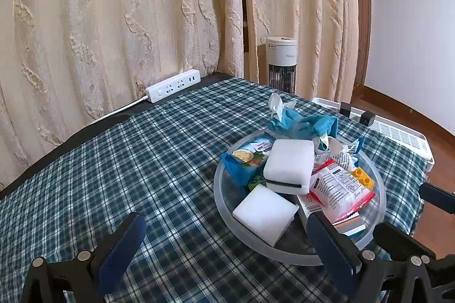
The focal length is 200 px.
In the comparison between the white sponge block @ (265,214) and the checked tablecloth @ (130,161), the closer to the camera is the white sponge block.
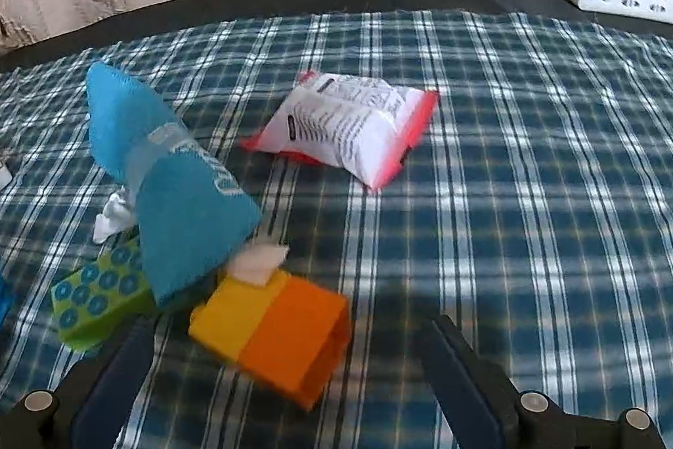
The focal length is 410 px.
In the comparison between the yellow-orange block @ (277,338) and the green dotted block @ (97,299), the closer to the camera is the yellow-orange block.
